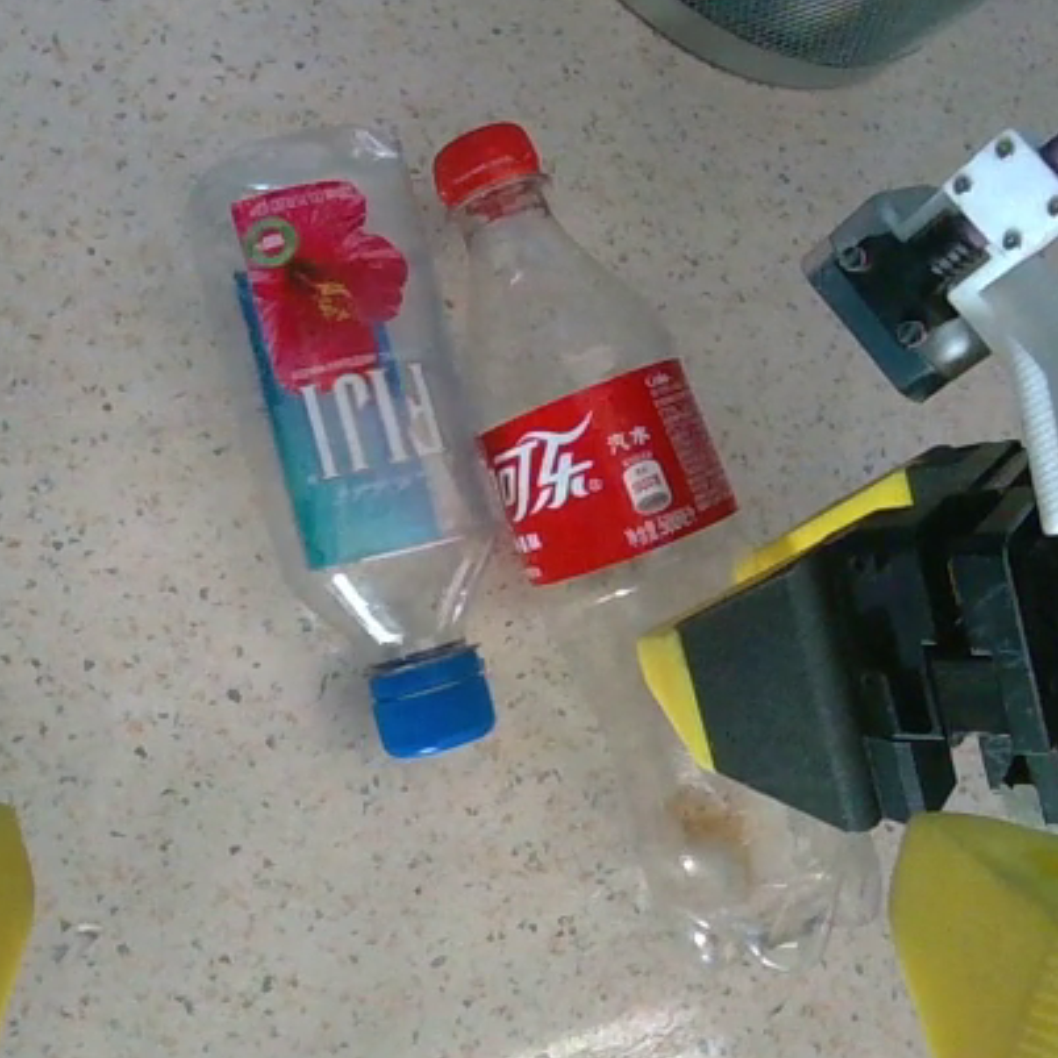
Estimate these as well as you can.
If I'm facing the camera, should I look to my left or right of the red-capped red-label bottle at pixel x=609, y=475 to find the blue-capped bottle at pixel x=303, y=219?
right

To move the view from the red-capped red-label bottle at pixel x=609, y=475 over to the blue-capped bottle at pixel x=303, y=219, should the camera pan left or right?
left

